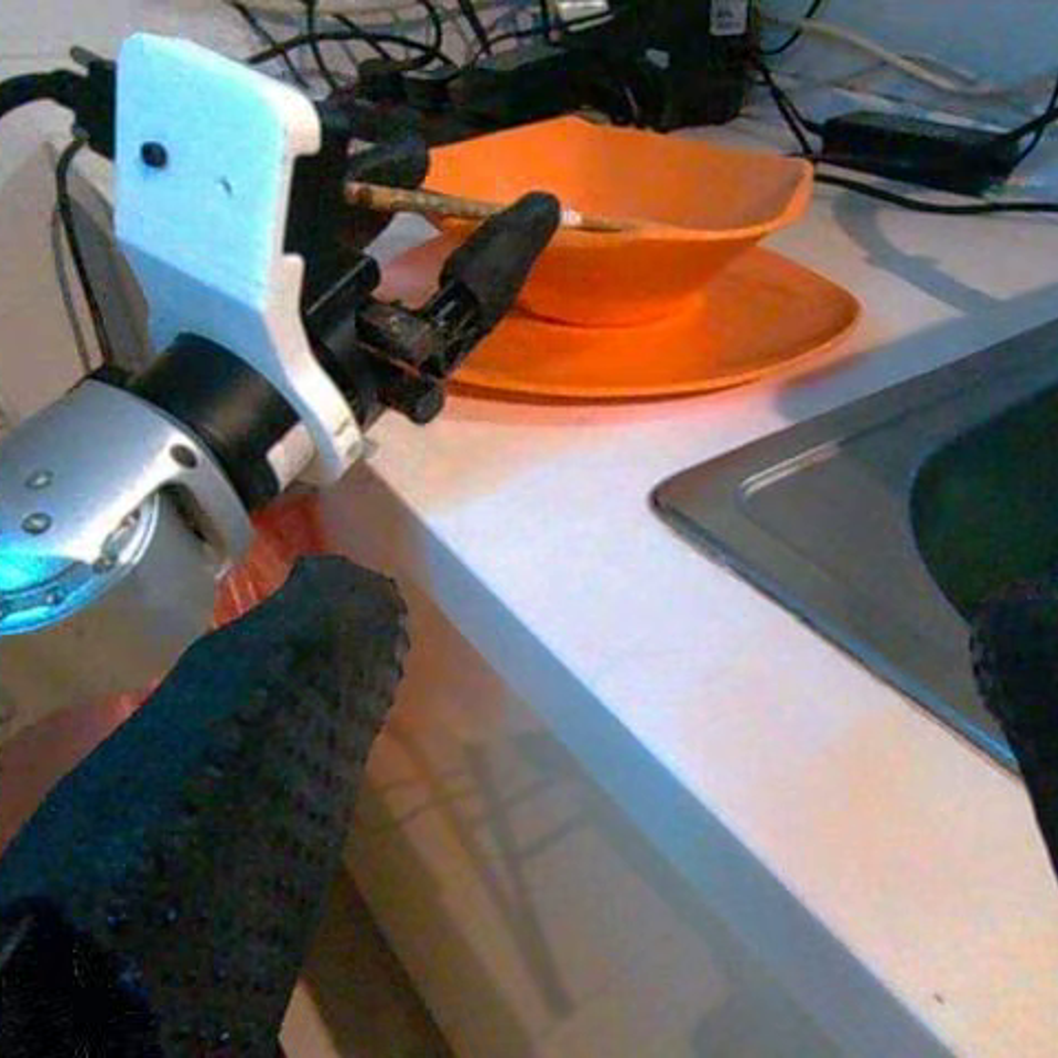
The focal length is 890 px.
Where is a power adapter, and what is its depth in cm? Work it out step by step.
Position in the image: (924, 153)
Edge pixels: (820, 133), (1013, 168)
Size in the image = sqrt((1013 - 820)^2 + (168 - 133)^2) = 196 px
Actual size ≈ 13.8 cm
Distance = focal length * actual size / size in the image = 890 * 13.8 / 196 = 62.7 cm
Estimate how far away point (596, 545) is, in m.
0.280
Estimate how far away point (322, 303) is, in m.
0.226
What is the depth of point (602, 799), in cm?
25.2
